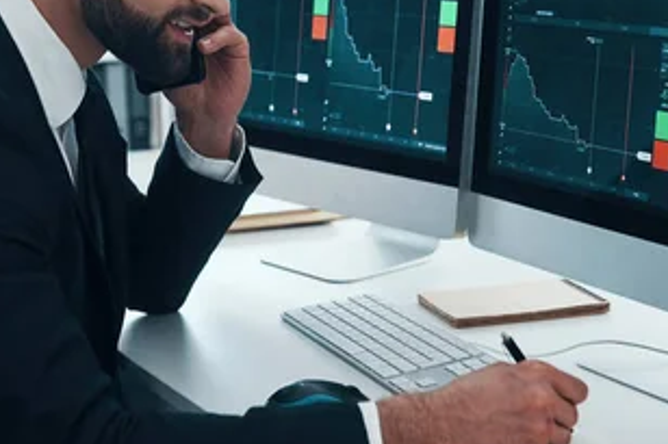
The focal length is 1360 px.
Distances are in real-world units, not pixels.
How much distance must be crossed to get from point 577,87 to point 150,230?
55 centimetres

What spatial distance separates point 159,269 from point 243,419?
58 cm

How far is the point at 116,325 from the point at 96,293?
50mm

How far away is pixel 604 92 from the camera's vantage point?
1.35m

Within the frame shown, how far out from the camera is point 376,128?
1.72 m

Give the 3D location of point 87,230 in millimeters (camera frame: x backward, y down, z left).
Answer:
(-1273, 8, 230)

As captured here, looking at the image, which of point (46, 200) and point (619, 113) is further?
point (619, 113)

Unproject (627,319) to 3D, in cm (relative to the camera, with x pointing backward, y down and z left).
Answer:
(-154, 11, -33)

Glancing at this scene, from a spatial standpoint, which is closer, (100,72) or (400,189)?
(400,189)

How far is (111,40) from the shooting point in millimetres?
1331

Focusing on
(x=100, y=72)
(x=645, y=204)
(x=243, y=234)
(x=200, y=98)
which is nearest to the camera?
(x=645, y=204)

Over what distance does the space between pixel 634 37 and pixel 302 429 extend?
0.53m

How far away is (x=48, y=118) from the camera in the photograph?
4.20ft

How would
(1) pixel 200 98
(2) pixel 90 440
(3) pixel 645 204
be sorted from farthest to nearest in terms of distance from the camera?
(1) pixel 200 98, (3) pixel 645 204, (2) pixel 90 440

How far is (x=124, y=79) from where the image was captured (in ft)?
9.78

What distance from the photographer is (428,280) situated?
1.73m

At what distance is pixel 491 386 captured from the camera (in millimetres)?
1072

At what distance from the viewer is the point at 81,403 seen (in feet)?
3.43

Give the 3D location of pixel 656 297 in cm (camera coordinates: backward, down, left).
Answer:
(-131, 7, -30)

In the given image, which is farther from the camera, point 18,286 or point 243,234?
point 243,234

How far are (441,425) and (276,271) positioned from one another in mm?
776

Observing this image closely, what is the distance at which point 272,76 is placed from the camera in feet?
6.11

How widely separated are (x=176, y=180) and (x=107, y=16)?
0.34 meters
